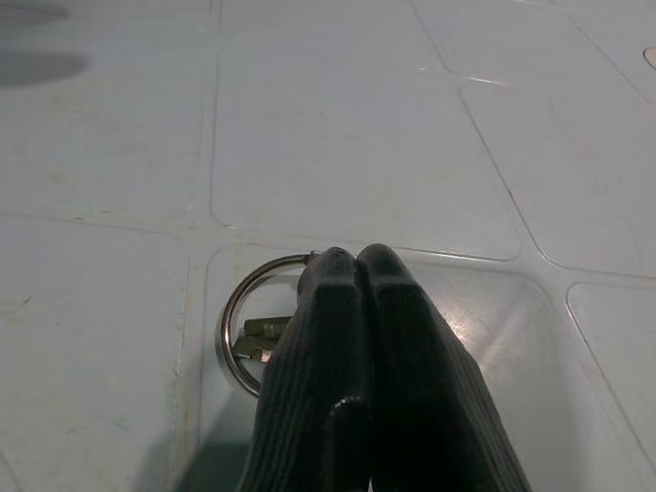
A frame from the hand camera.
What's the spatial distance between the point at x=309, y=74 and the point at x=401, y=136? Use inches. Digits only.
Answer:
2.0
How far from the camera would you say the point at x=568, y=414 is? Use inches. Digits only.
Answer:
4.2
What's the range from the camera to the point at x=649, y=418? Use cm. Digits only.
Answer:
10.8
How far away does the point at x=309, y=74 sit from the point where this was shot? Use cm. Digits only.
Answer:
18.0
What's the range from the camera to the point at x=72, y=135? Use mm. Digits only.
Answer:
138
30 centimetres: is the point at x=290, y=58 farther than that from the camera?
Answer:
no
